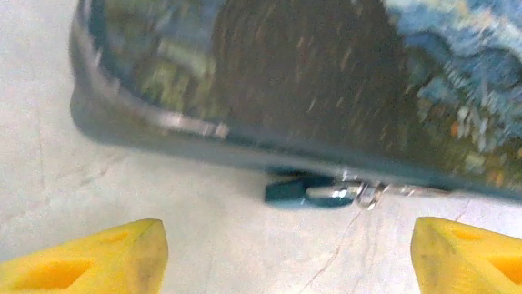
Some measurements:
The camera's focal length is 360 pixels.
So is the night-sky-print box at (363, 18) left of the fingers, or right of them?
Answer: right
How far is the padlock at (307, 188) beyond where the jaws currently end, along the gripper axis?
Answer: 1.3 inches
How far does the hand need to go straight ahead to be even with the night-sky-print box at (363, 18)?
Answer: 0.5 inches
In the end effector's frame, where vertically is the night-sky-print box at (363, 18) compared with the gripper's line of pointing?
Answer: up by 2.1 inches
